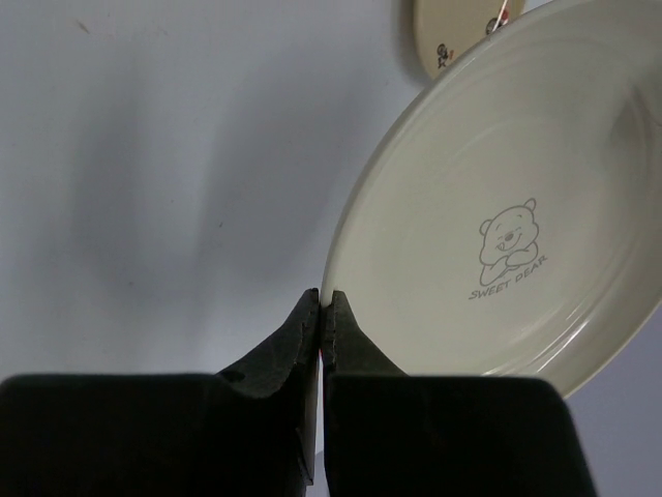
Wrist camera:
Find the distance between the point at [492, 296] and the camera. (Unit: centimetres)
19.3 cm
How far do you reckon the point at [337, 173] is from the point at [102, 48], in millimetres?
188 mm
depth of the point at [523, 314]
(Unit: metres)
0.207 m
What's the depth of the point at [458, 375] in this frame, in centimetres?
20.0 cm
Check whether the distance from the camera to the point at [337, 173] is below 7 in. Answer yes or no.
No
